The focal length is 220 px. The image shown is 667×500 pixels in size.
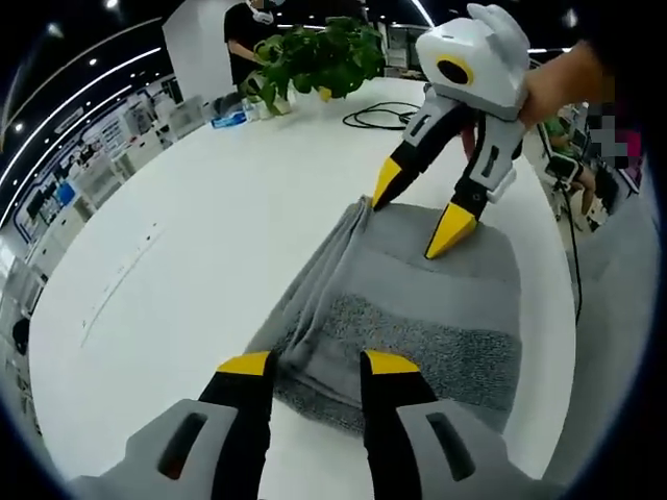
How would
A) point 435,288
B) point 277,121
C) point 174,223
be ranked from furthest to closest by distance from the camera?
point 277,121
point 174,223
point 435,288

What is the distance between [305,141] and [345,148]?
0.098 metres

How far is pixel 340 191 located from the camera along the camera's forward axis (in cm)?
28.2

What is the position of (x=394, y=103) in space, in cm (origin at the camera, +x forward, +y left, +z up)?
(56.7, -21.6, 48.0)

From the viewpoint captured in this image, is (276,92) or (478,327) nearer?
(478,327)

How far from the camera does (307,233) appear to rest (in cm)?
23.8

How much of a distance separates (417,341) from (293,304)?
8.7 centimetres

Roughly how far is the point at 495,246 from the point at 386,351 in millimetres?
139

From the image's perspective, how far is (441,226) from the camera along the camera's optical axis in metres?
0.148

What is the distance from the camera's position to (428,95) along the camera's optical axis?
151mm

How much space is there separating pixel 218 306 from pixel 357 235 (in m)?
0.147

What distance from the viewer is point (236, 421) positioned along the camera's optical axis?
5.1 cm

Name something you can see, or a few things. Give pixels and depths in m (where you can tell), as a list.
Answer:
- black cable (380, 115)
- potted plant (313, 57)
- grey towel (417, 302): 0.140 m
- person (250, 26)
- white table (208, 229): 0.268 m

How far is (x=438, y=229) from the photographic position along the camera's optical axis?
0.495 ft

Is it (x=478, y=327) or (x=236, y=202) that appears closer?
(x=478, y=327)

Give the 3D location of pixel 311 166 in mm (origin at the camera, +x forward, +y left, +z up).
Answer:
(336, 26, 140)

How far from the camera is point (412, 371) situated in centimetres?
8.2

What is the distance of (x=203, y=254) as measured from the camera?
24.0 centimetres
